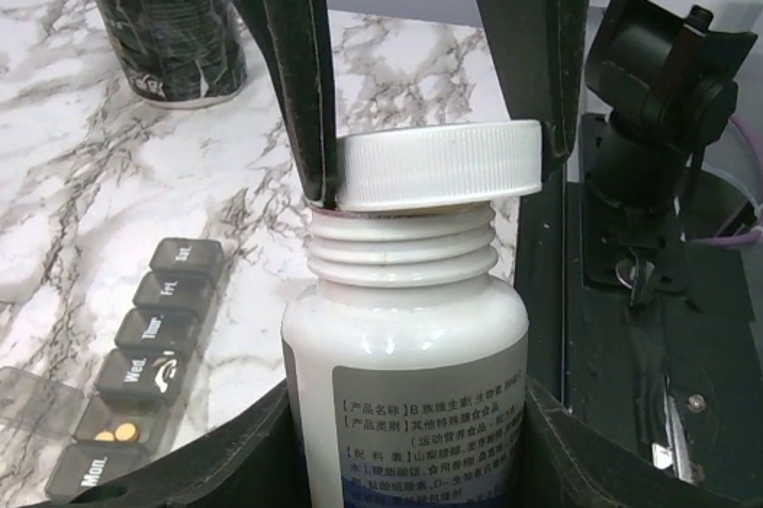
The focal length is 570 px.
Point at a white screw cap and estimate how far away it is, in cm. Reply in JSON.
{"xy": [466, 163], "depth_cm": 8.8}
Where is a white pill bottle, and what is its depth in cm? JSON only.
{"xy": [403, 344], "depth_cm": 9.6}
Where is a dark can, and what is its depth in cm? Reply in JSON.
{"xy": [176, 32], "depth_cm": 43.0}
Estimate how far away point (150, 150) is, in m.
0.448
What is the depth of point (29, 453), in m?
0.295
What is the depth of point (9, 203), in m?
0.403
